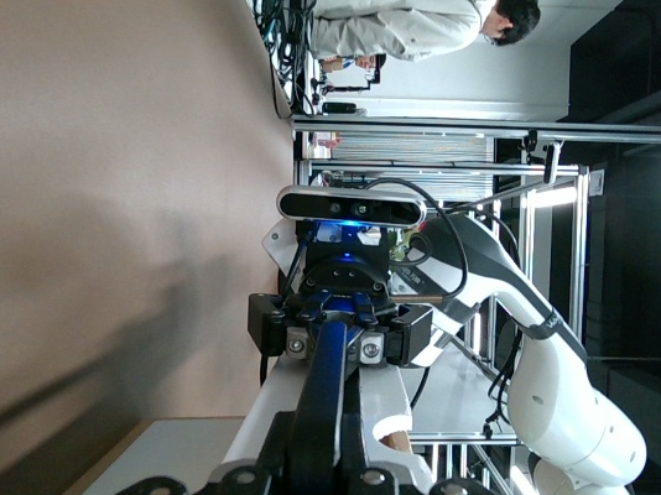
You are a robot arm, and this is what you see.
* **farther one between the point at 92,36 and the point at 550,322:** The point at 550,322
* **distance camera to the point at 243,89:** 779 millimetres
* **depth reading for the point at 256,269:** 909 millimetres
